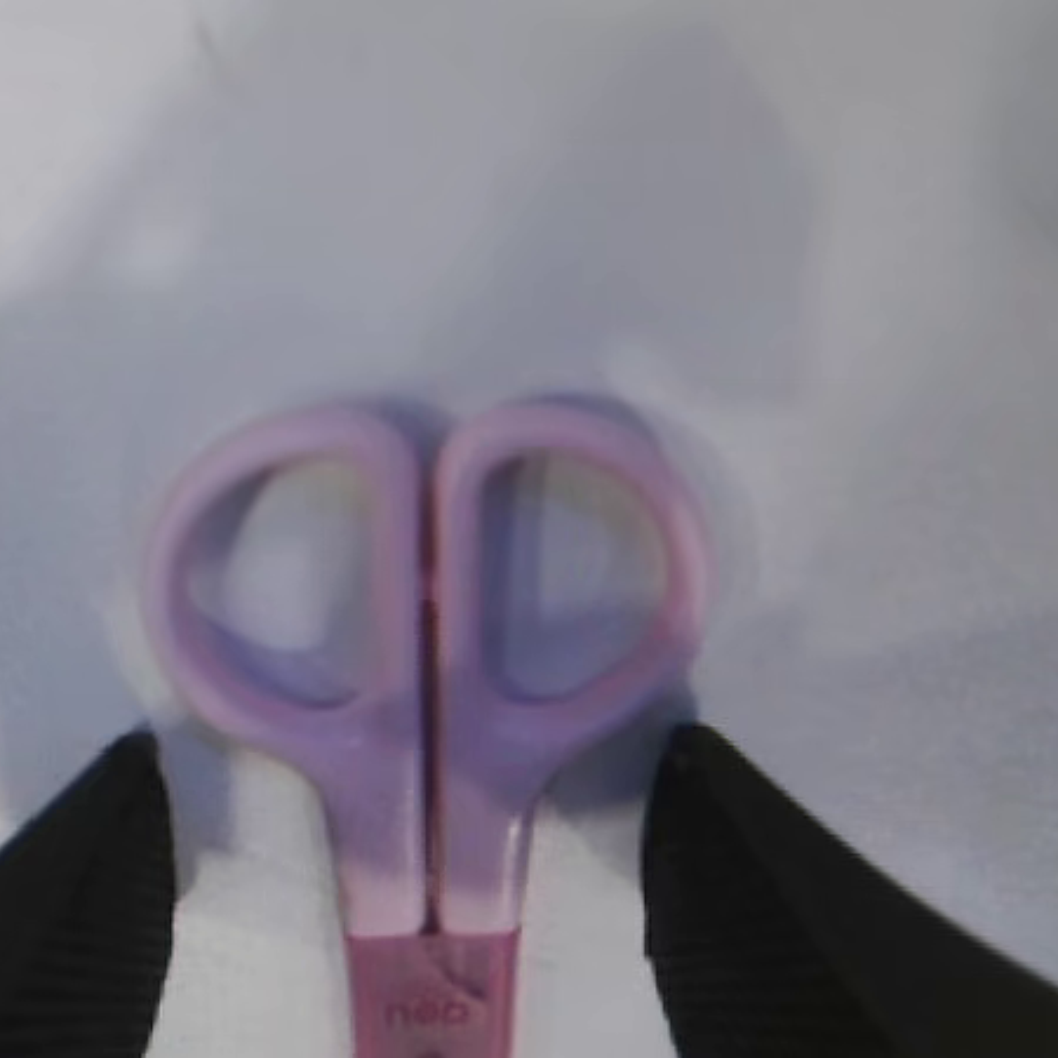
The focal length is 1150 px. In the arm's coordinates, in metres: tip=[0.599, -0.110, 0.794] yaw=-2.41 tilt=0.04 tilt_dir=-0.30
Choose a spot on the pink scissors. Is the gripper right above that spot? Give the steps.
Pink scissors: pixel (431, 682)
Spot straight below the gripper: (403, 761)
Error right in the picture ≈ 0.003 m
Error up in the picture ≈ 0.012 m
Picture right, in the arm's axes = (cos(yaw), sin(yaw)) = (cos(-2.41), sin(-2.41)) = (-0.744, -0.668)
Picture up, in the arm's axes = (-sin(yaw), cos(yaw)) = (0.668, -0.744)
Move = error right × picture right + error up × picture up = 0.003 × (-0.744, -0.668) + 0.012 × (0.668, -0.744) = (0.006, -0.011) m
Target = tip + move = (0.599, -0.110) + (0.006, -0.011) = (0.605, -0.121) m
Length of the move = √(0.006² + (-0.011)²) = 0.013 m
Lined up (within 0.02 m)? 0.013 < 0.02, so yes
